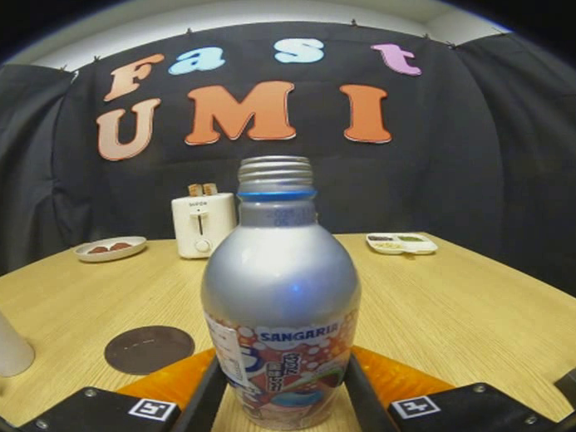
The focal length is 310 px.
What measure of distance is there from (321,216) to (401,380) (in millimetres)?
787

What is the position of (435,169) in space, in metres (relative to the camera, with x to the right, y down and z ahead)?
(0.449, -0.213, 0.820)

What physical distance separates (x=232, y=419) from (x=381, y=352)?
0.404ft

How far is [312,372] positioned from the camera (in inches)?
3.38

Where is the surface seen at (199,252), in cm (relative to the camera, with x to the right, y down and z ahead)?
(-15.7, 8.2, 51.4)

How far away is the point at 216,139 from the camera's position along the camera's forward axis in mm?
871

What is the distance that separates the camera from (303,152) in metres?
0.849

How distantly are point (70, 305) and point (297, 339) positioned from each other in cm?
34.8

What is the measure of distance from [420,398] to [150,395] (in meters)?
0.096

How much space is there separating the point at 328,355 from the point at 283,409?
0.046 metres

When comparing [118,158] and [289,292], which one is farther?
[118,158]

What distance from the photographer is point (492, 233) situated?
772 millimetres

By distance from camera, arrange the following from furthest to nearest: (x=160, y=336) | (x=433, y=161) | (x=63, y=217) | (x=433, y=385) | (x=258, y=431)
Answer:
(x=63, y=217) → (x=433, y=161) → (x=160, y=336) → (x=258, y=431) → (x=433, y=385)

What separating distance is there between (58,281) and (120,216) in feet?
2.196

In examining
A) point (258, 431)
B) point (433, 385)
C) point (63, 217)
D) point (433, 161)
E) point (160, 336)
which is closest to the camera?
point (433, 385)

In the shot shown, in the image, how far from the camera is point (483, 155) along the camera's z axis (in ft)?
2.496

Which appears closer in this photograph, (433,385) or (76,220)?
(433,385)

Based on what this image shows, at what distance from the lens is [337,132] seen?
0.831 metres

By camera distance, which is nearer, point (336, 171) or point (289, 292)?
point (289, 292)

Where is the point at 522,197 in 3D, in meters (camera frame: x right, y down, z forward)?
(0.732, -0.127, 0.697)

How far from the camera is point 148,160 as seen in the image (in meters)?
0.931

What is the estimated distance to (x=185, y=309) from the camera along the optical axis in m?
0.279

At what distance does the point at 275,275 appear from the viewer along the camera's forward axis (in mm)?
84
